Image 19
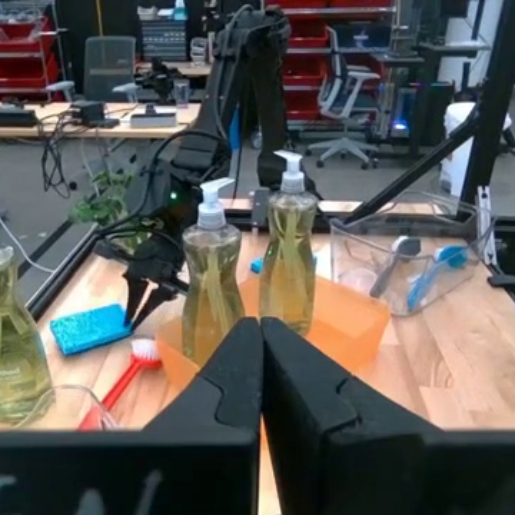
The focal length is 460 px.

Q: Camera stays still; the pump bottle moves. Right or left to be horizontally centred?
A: Right
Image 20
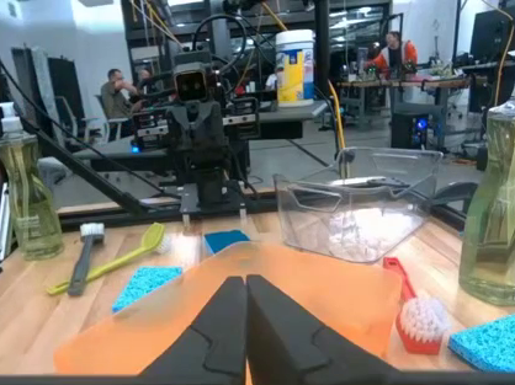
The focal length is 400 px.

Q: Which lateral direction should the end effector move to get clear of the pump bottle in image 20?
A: Left
